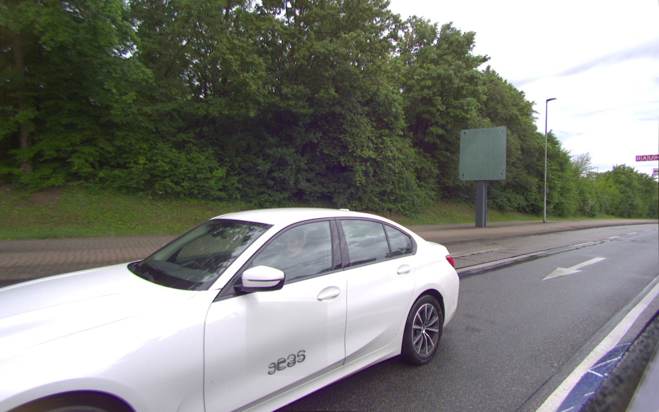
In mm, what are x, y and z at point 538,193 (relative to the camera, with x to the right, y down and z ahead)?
(23439, -914, 37512)

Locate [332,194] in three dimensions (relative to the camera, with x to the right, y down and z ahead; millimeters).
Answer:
(438, -458, 20295)

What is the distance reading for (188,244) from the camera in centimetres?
321

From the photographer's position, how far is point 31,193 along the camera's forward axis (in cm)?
1324

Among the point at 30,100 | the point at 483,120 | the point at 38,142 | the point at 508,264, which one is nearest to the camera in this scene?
the point at 508,264

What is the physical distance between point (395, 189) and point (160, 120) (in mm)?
14560

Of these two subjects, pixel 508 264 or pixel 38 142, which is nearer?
pixel 508 264

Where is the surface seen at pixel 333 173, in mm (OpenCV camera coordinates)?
(563, -1793, 22108)

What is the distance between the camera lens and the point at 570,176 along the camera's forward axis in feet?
140

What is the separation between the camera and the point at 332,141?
18.3m

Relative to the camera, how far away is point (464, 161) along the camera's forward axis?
73.1 feet

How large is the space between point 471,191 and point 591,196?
97.0 feet

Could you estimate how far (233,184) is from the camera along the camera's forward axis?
17.0 meters

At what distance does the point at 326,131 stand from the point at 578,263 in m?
12.6

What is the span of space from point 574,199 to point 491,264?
46028 millimetres

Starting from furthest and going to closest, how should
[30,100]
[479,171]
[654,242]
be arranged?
[479,171]
[654,242]
[30,100]

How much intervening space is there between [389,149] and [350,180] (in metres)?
2.89

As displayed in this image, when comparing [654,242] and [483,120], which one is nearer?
[654,242]

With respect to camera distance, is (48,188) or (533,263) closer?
(533,263)

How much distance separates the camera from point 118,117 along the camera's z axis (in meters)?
13.9

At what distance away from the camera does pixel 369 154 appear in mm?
18073

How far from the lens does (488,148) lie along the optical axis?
2107 cm

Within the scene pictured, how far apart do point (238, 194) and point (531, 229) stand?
56.6 ft
